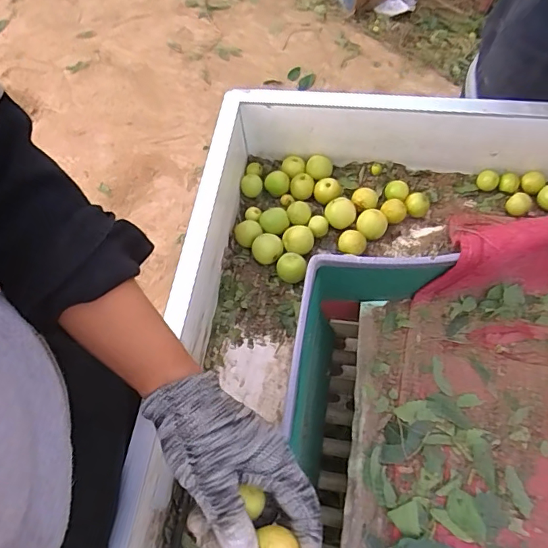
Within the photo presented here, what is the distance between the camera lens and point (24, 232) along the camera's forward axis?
289 mm

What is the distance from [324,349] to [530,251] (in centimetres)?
25.0

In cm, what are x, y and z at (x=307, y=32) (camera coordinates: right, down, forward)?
(11.5, -84.7, 170.8)

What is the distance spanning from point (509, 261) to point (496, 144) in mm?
158

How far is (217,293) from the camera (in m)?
0.55

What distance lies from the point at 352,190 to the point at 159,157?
3.446 feet

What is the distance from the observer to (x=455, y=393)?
0.48 m

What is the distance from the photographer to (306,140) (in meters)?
0.60

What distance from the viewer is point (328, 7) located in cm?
173.9

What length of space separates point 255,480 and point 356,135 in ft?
1.39

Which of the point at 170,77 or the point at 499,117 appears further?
the point at 170,77

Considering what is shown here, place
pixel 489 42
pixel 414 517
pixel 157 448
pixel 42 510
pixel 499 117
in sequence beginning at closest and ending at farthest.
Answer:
pixel 42 510 < pixel 157 448 < pixel 414 517 < pixel 499 117 < pixel 489 42

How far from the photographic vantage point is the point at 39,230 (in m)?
0.29

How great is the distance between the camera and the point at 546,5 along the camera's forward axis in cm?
56.3

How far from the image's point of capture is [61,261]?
0.965 ft

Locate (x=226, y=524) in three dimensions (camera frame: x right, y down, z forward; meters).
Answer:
(-0.027, 0.142, 0.262)

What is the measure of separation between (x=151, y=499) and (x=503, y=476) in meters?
0.32

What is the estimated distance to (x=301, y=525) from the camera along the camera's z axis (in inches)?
11.02

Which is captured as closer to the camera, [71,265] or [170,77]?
[71,265]

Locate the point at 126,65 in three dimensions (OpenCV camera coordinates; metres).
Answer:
(-0.518, -0.727, 1.678)

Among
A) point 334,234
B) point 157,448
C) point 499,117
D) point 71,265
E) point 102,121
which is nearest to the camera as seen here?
point 71,265

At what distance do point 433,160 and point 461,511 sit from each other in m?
0.39

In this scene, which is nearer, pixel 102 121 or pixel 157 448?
pixel 157 448
